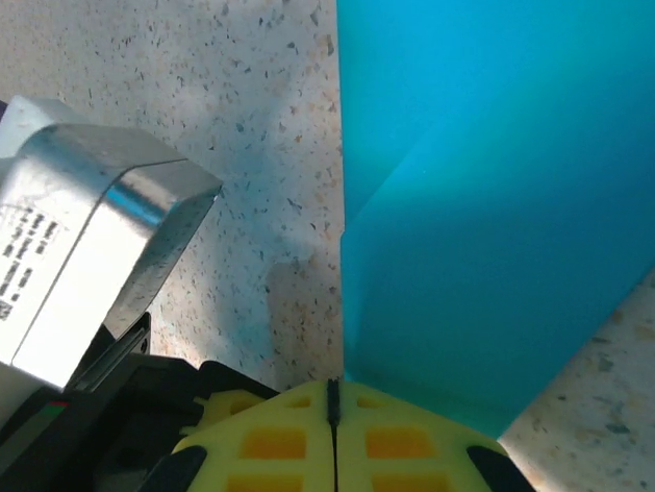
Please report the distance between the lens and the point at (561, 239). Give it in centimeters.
7.0 centimeters
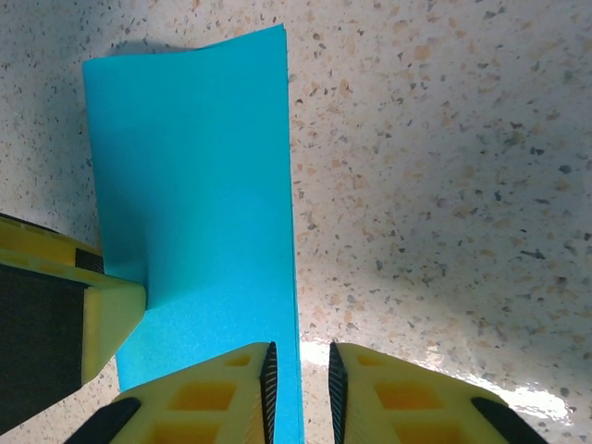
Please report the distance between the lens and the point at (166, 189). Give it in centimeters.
15.2 centimeters
